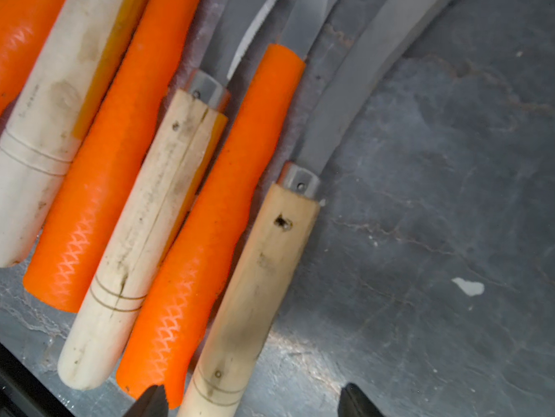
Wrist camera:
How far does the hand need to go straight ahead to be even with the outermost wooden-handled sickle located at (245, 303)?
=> 2.1 cm
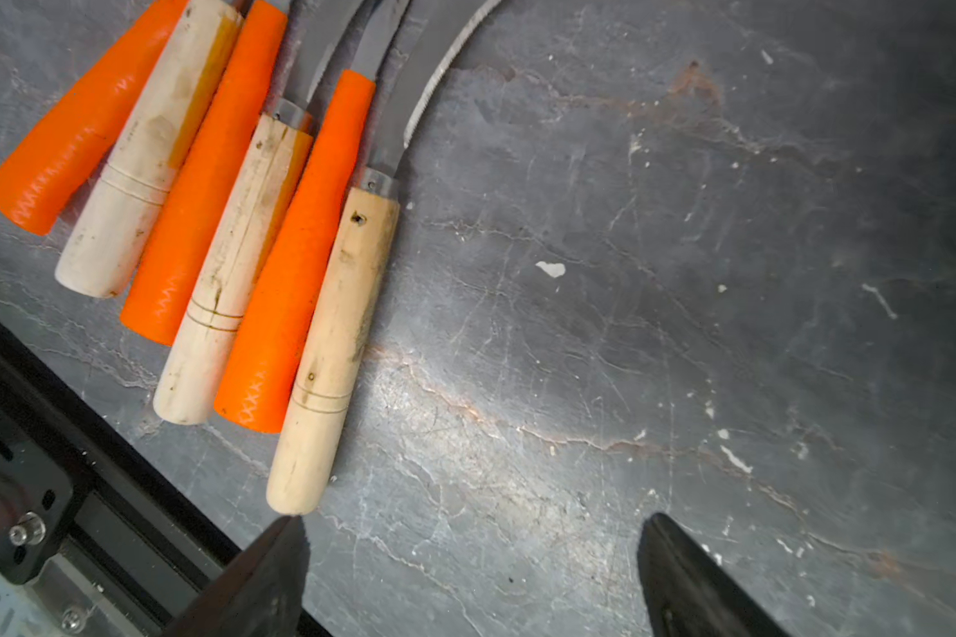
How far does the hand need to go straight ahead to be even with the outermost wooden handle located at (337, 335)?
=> 8.1 cm
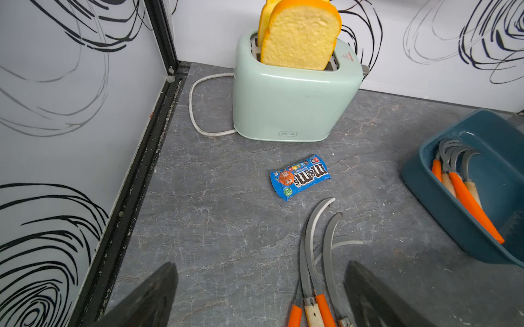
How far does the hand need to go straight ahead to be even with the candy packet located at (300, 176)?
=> 26.0 cm
